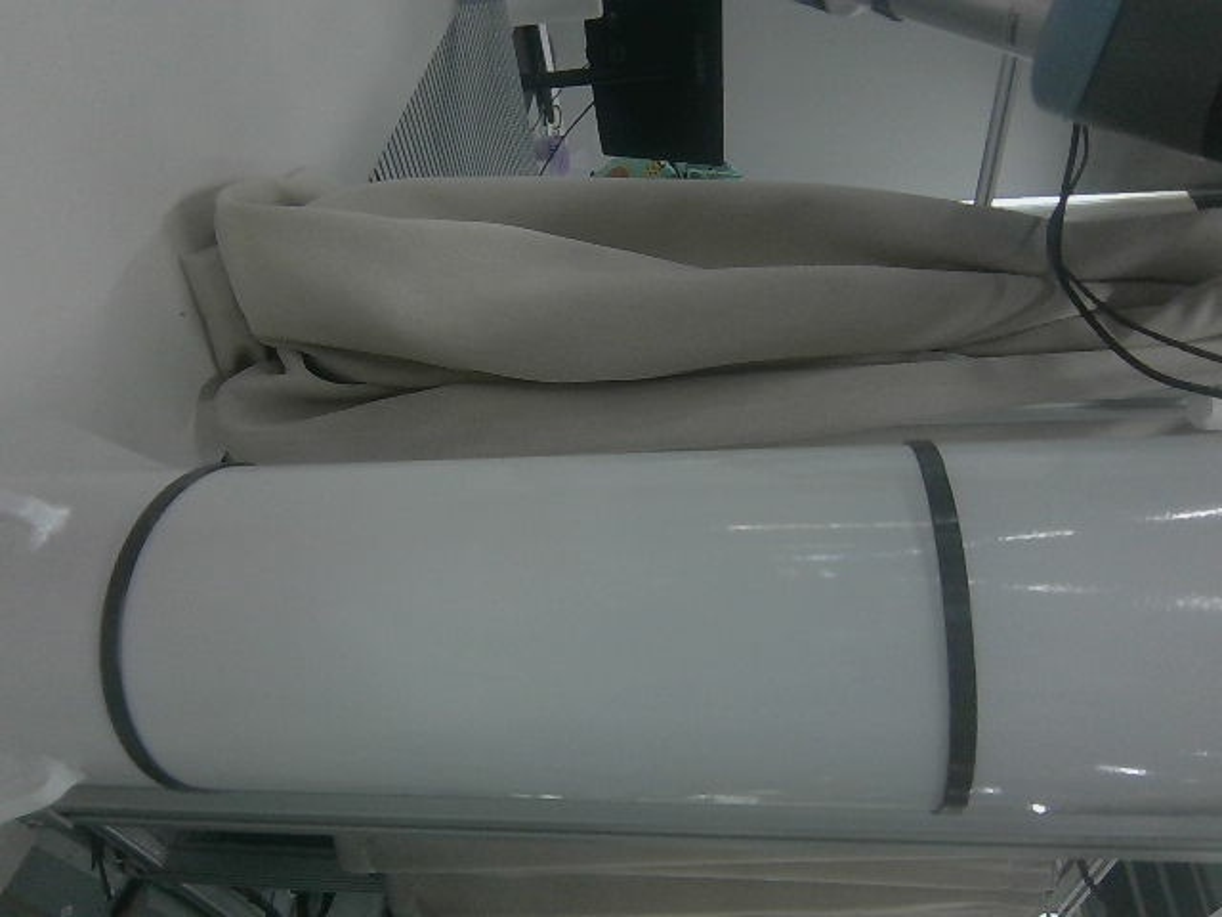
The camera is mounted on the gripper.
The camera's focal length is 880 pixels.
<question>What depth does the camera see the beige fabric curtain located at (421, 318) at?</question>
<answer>Roughly 24.2 inches</answer>
